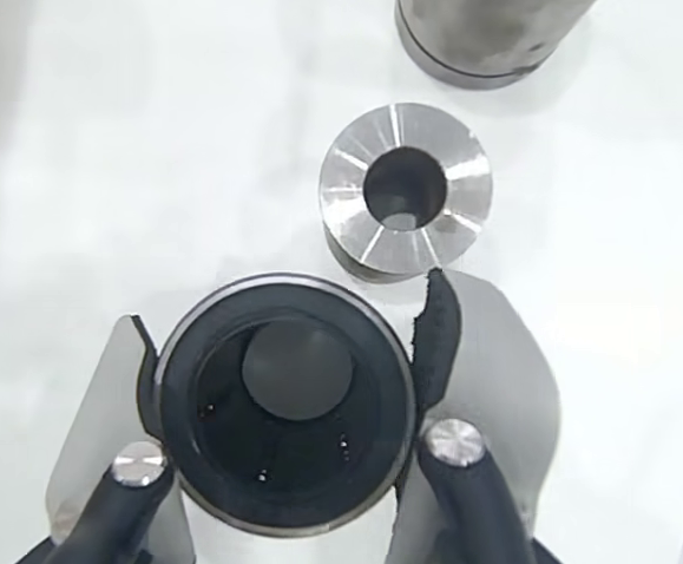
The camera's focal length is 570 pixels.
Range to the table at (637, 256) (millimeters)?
173 mm

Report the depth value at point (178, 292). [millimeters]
174 mm

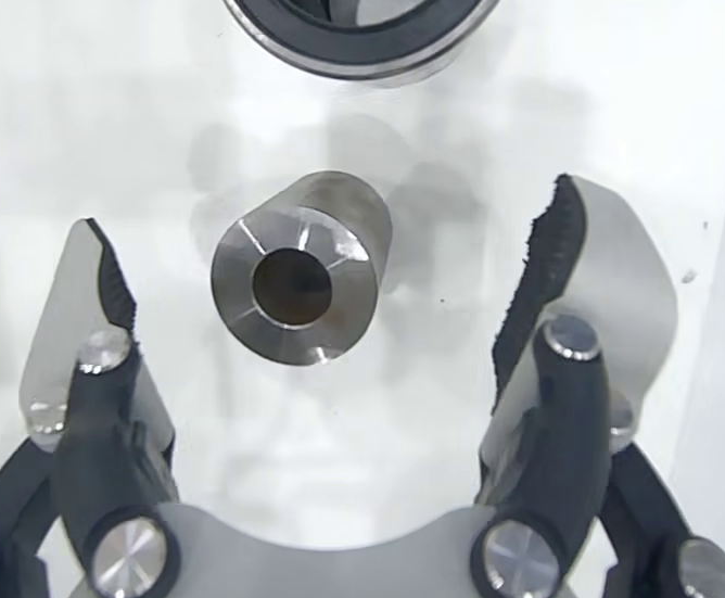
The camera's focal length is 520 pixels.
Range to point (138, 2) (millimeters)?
140 mm

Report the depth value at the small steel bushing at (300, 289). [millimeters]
113 mm

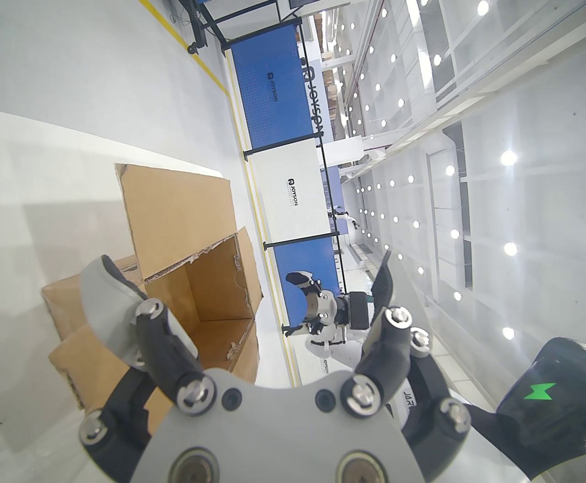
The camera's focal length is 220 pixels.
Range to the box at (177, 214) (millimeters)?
284 mm

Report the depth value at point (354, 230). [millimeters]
7388 mm

